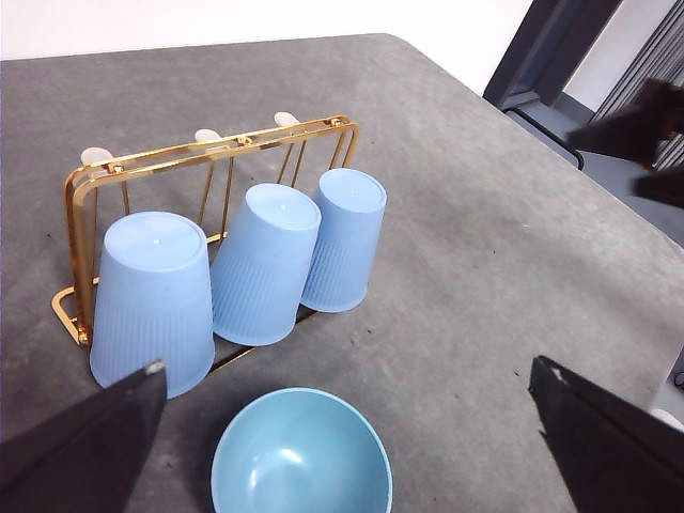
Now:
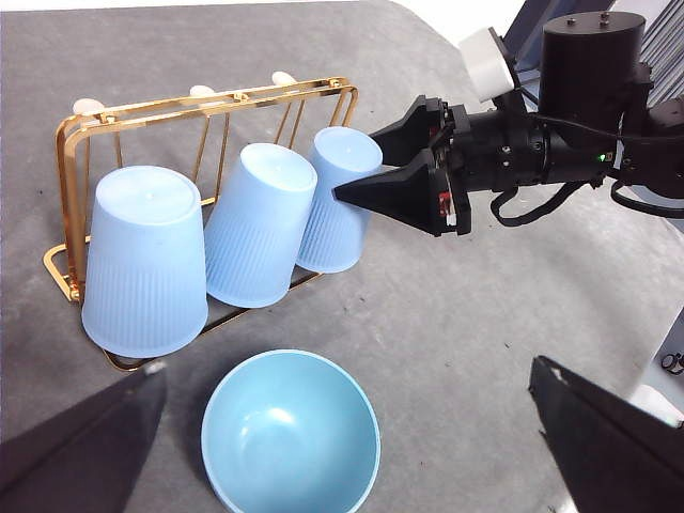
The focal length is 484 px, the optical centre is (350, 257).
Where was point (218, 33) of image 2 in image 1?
[221, 72]
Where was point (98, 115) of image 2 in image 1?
[106, 166]
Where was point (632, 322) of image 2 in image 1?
[642, 345]
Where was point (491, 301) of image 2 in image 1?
[498, 329]
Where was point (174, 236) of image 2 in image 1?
[181, 280]
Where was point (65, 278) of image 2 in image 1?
[73, 321]
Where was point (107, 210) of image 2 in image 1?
[116, 258]
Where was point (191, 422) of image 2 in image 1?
[200, 465]
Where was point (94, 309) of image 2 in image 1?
[102, 354]
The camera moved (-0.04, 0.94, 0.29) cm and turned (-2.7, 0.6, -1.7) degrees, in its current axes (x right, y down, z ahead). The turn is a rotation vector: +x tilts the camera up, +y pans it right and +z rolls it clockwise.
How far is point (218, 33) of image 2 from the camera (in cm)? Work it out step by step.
Match in image 1: (221, 72)
Lens distortion: small
Corrected for the turn = (221, 72) rotated by (2.7, -0.6, 1.7) degrees = (219, 41)
Parallax in y = 41 - 33 = 8 px, too small to triangulate
Estimated depth: about 71.7 cm
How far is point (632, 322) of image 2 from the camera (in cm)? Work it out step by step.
Match in image 1: (642, 345)
Lens distortion: small
Corrected for the turn = (642, 345) rotated by (2.7, -0.6, 1.7) degrees = (631, 330)
Parallax in y = 330 - 322 = 8 px, too small to triangulate
Estimated depth: about 62.8 cm
